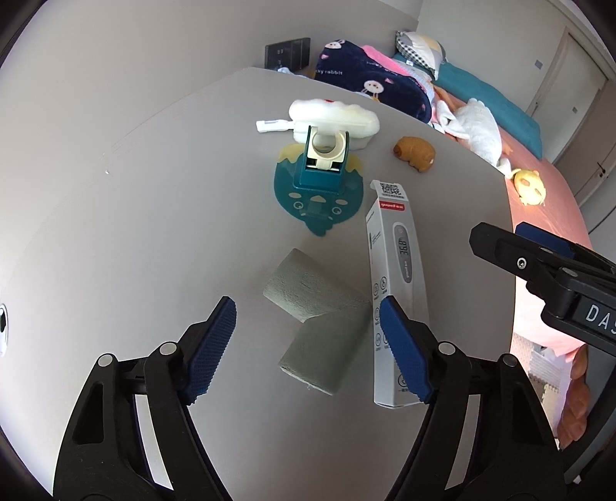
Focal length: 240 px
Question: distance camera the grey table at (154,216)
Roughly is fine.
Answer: Maybe 17 centimetres.

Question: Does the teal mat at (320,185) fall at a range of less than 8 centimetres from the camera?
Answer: no

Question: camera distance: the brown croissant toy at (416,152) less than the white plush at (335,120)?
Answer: no

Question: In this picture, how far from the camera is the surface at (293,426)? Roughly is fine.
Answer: Somewhere near 11 centimetres.

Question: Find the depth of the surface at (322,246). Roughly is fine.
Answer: 17 centimetres from the camera.

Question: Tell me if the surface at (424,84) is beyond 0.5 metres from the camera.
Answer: yes

